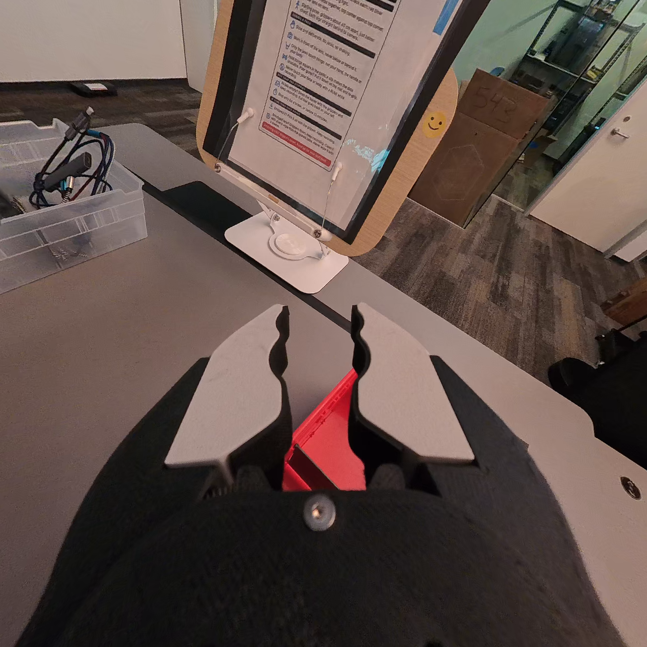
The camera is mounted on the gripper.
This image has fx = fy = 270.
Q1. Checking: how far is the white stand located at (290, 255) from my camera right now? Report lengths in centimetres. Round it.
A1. 54 centimetres.

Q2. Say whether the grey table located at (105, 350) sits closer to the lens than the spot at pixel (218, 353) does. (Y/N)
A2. N.

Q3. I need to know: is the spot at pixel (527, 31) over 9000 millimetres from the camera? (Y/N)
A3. N.

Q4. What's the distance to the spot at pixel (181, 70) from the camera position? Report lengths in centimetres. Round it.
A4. 274 centimetres.

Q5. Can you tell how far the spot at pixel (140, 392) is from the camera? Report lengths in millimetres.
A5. 332 millimetres.

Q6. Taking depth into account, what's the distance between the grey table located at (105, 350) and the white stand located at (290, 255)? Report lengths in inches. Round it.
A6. 13 inches.

